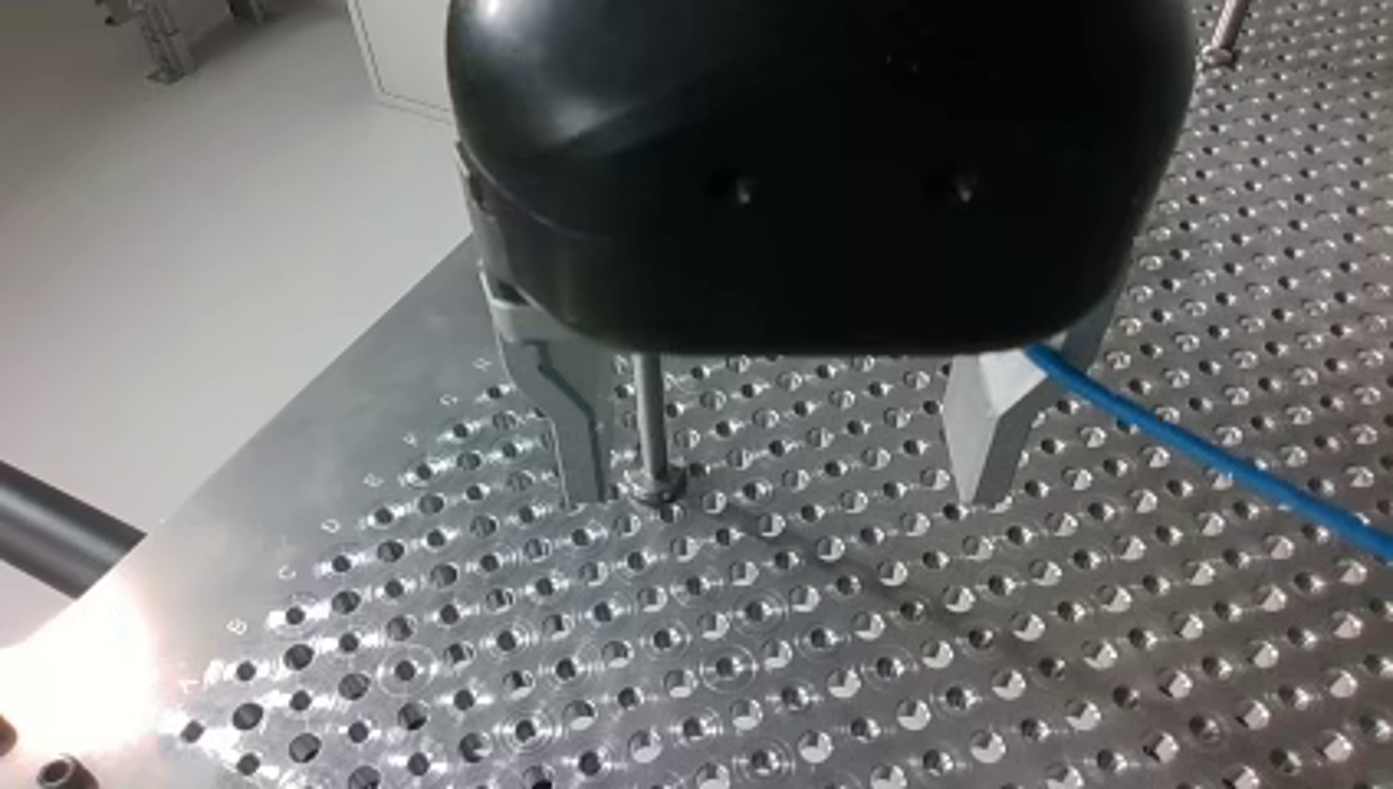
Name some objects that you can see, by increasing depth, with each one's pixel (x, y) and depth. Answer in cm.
1. metal post: [662, 481]; 31.8 cm
2. black tube: [50, 534]; 34.8 cm
3. white cabinet: [402, 41]; 162.9 cm

